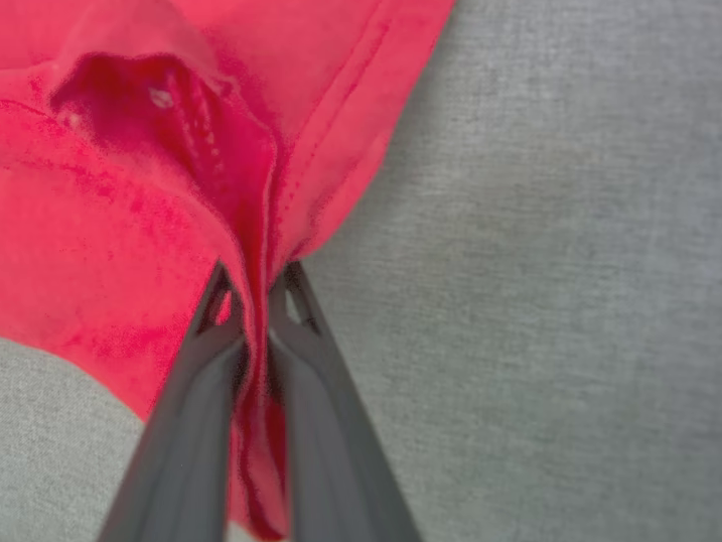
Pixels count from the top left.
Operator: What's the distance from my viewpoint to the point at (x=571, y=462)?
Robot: Around 15.5 cm.
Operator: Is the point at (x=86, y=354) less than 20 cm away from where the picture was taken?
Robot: Yep.
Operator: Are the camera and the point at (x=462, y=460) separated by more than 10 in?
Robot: Nope.
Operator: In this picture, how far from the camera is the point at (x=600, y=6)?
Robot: Roughly 14.5 cm from the viewpoint.
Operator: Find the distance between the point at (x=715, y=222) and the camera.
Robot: Somewhere near 14.6 cm.
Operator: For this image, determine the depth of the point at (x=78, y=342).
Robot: 16.2 cm.
